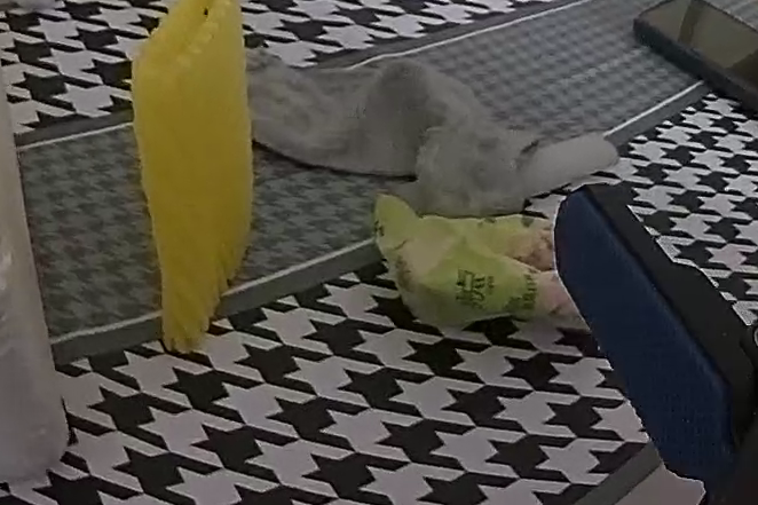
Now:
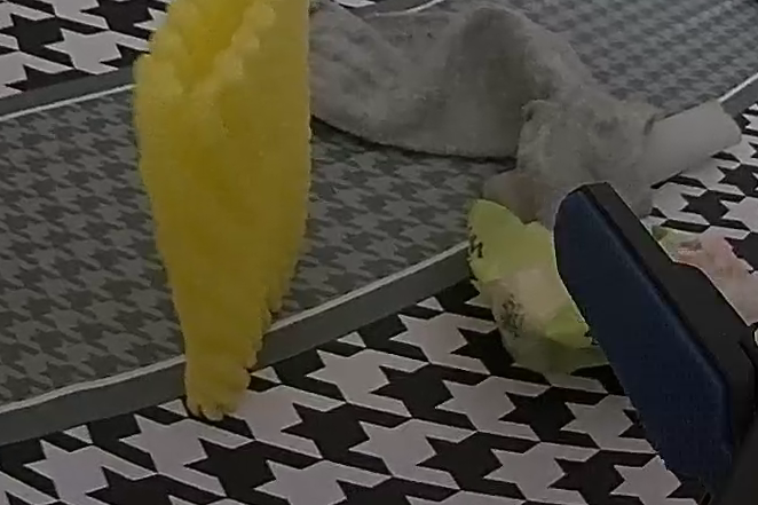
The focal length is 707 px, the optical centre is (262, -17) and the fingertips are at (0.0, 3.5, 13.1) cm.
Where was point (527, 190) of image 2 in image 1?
[423, 192]
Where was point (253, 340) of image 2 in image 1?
[213, 300]
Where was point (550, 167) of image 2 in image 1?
[439, 174]
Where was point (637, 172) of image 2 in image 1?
[515, 181]
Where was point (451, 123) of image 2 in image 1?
[370, 149]
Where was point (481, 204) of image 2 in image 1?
[382, 198]
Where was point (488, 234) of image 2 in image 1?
[387, 219]
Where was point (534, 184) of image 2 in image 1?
[427, 187]
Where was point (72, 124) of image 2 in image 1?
[76, 152]
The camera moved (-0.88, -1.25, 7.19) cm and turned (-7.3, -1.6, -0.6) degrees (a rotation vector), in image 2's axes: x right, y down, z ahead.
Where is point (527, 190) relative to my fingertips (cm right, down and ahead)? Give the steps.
In image 1: (423, 192)
Lens distortion: too large to triangulate
Depth by eye ≈ 18.2 cm
Right of the camera ≈ 7.4 cm
Down from the camera ≈ 5.8 cm
From the fingertips = (right, down, depth) − fingertips = (7.4, 5.8, 18.2) − (0.0, 3.5, 13.1) = (7.4, 2.3, 5.1) cm
If I closed now, would that point be between the fingertips? no
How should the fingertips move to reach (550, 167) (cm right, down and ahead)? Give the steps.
In image 1: (439, 174)
Lens distortion: too large to triangulate
Depth by eye ≈ 18.1 cm
Right of the camera ≈ 8.0 cm
Down from the camera ≈ 5.1 cm
From the fingertips = (right, down, depth) − fingertips = (8.0, 5.1, 18.1) − (0.0, 3.5, 13.1) = (8.0, 1.6, 5.0) cm
If I closed now, would that point be between the fingertips? no
